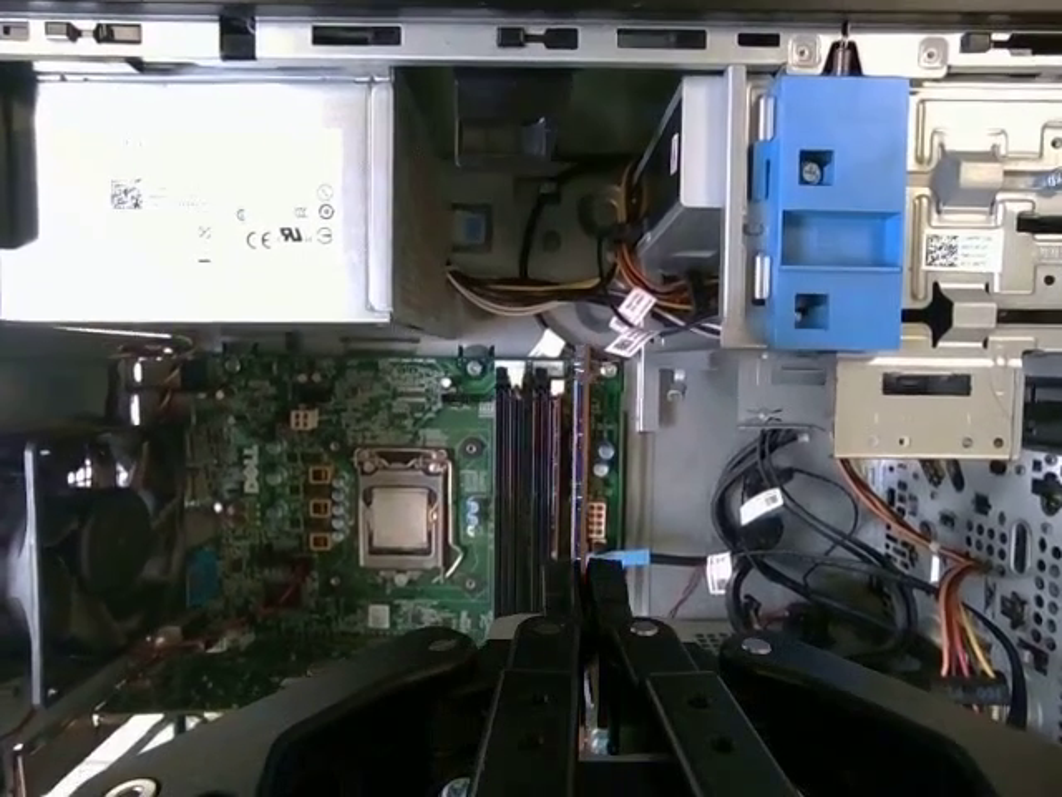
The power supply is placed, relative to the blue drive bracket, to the left in this shot.
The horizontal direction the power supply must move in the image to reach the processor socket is right.
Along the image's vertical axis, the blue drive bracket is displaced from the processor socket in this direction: up.
